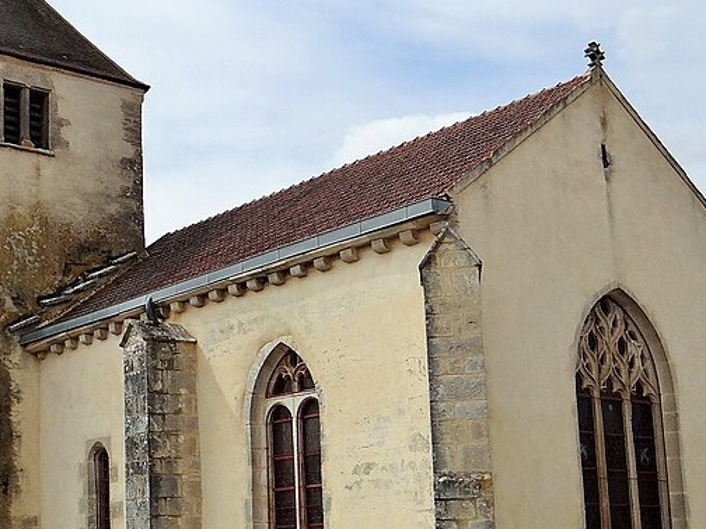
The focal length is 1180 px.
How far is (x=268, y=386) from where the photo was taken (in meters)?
15.3

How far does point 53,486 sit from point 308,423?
607 centimetres

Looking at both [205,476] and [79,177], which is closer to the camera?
[205,476]

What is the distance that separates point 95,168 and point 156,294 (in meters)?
5.65

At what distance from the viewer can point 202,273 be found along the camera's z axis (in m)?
16.1

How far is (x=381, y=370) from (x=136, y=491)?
4171mm

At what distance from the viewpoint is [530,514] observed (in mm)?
13389

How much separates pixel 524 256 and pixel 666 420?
321 cm

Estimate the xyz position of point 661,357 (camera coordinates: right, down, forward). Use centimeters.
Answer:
(403, 123, 1567)

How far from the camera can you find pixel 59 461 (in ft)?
61.1

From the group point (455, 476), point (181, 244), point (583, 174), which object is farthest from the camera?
point (181, 244)

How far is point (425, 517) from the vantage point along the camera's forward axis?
12.7 m

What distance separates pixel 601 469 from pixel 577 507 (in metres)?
0.85

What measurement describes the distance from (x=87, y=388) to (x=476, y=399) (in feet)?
25.5

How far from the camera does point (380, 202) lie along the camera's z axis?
47.9ft

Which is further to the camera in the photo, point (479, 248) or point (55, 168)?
point (55, 168)

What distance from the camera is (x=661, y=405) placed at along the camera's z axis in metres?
15.6

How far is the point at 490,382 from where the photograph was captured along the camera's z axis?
13.4 metres

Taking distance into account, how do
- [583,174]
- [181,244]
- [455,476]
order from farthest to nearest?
[181,244] > [583,174] > [455,476]

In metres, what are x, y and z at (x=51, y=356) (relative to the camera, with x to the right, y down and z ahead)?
(-4.99, 1.51, 19.13)

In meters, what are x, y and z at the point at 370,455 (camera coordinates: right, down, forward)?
(0.20, 2.20, 13.49)

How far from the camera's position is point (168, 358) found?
1597cm
